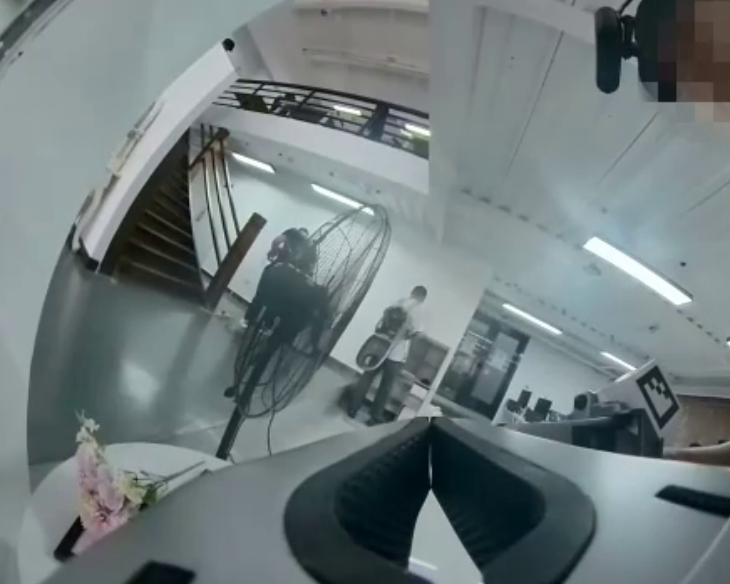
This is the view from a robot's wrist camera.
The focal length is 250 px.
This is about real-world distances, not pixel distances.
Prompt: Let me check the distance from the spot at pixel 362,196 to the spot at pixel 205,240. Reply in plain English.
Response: roughly 2.41 metres

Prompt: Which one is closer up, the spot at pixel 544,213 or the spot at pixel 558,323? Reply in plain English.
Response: The nearer one is the spot at pixel 544,213.

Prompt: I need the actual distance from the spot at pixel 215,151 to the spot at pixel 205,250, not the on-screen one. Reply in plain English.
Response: About 1.93 metres.

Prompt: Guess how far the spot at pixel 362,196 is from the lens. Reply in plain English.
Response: Looks like 3.89 metres.

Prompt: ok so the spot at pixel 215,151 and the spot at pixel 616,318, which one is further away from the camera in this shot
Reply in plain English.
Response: I think the spot at pixel 215,151.

